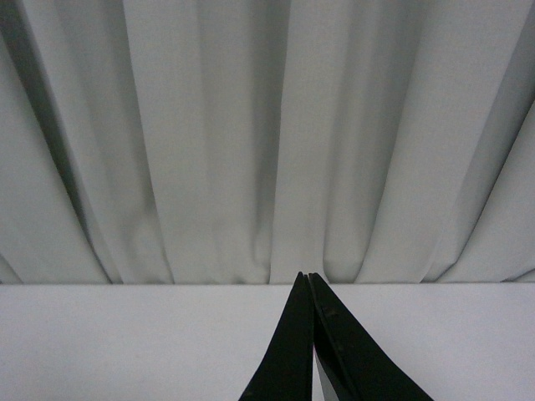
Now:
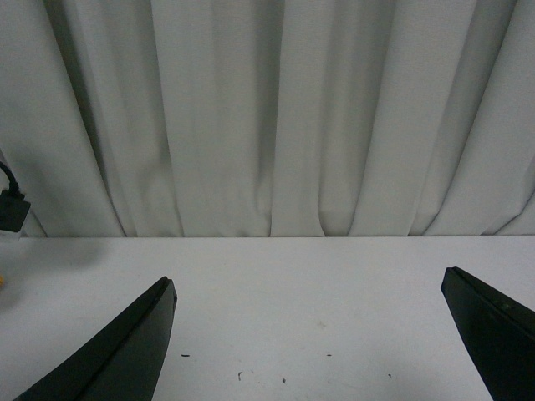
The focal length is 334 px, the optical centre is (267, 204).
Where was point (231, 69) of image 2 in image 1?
[225, 114]
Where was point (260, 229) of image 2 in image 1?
[258, 277]
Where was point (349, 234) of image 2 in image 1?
[355, 281]
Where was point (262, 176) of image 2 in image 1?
[260, 225]
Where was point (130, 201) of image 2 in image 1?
[113, 249]
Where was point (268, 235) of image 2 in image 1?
[267, 282]
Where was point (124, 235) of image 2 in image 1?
[109, 282]
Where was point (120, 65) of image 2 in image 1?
[95, 109]
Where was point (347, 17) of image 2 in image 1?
[361, 57]
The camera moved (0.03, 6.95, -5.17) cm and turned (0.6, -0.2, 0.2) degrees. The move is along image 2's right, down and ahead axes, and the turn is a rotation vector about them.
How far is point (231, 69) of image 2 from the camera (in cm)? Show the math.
Same point in image 1: (225, 114)
Lens distortion: small
Corrected for the turn = (225, 114) rotated by (-0.6, 0.2, -0.2) degrees = (226, 118)
Parallax in y = 118 - 69 = 49 px
Pixels from centre = 118 - 204 = -86 px
Depth = (focal length · move down - pixels from centre · move ahead) / parallax = (334 · 6.95 - (-86) · (-5.17)) / 49 = (2321.3 - 444.62) / 49 = 1876.68 / 49 = 38.3 cm
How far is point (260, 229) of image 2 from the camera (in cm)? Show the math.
Same point in image 1: (258, 277)
Lens distortion: small
Corrected for the turn = (258, 277) rotated by (-0.6, 0.2, -0.2) degrees = (259, 281)
Parallax in y = 281 - 229 = 52 px
Pixels from centre = 281 - 204 = 77 px
Depth = (focal length · move down - pixels from centre · move ahead) / parallax = (334 · 6.95 - 77 · (-5.17)) / 52 = (2321.3 - (-398.09)) / 52 = 2719.39 / 52 = 52.3 cm
